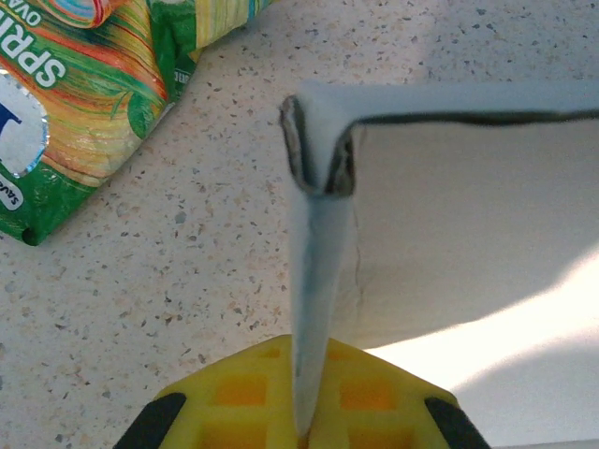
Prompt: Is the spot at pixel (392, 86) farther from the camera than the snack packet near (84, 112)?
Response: Yes.

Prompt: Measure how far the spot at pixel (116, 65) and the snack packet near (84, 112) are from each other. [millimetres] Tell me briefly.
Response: Between the spot at pixel (116, 65) and the snack packet near (84, 112), the distance is 21mm.

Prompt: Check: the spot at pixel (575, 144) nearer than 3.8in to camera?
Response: No.

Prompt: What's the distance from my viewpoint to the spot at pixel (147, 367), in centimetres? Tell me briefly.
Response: The spot at pixel (147, 367) appears at a camera distance of 13.1cm.

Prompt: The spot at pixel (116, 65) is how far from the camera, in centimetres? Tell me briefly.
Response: The z-distance from the camera to the spot at pixel (116, 65) is 13.1cm.

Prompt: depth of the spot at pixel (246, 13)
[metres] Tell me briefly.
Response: The depth of the spot at pixel (246, 13) is 0.131m.

